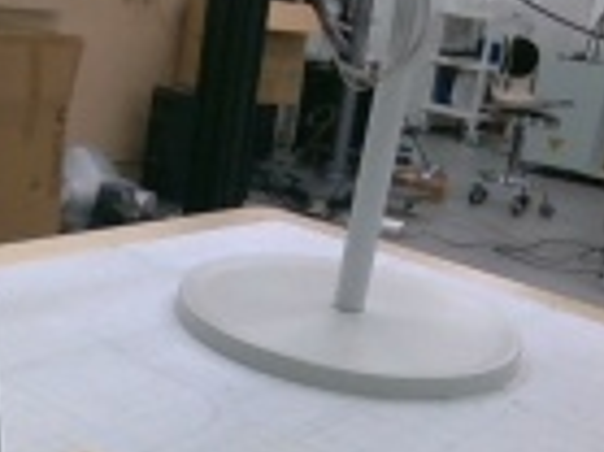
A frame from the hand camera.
measured depth of the spot at 45,76: 7 feet
depth to the spot at 401,232: 11 feet
depth to the spot at 419,232: 11 feet
the spot at 202,149 range from camera: 5 feet
true distance the spot at 419,232 to the spot at 45,76: 6 feet
depth offset the spot at 536,293 relative to the spot at 23,380: 1 foot
Euclidean distance the spot at 401,232 to the spot at 275,245: 9 feet
